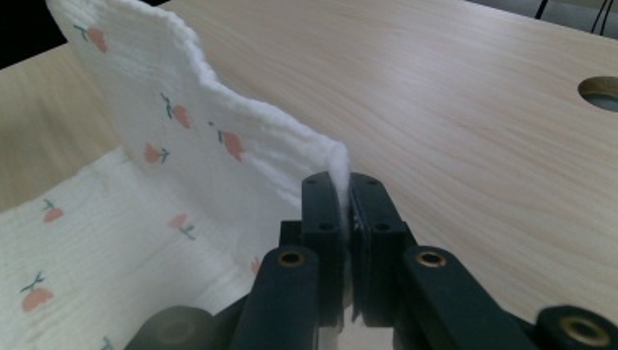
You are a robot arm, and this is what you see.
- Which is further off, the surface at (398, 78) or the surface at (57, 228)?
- The surface at (398, 78)
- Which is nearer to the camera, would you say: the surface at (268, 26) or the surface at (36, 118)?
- The surface at (36, 118)
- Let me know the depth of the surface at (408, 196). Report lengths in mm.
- 242 mm
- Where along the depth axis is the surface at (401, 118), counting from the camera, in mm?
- 297 mm
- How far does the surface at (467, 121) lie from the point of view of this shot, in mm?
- 284 mm
